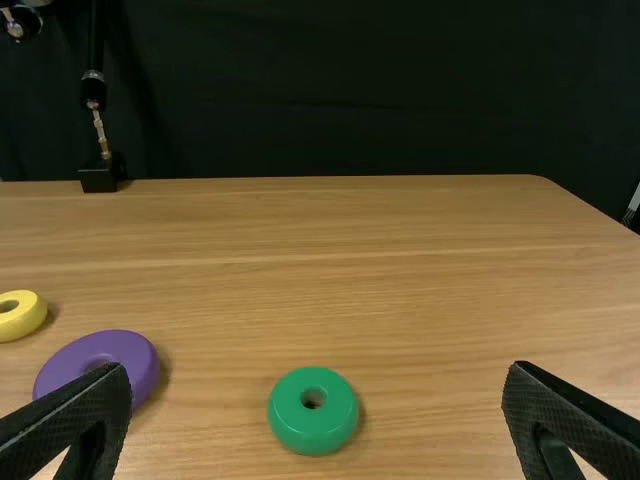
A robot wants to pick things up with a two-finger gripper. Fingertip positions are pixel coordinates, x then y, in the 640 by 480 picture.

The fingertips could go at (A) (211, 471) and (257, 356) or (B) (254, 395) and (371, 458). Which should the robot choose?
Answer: B

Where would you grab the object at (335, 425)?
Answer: [[253, 413], [372, 418]]

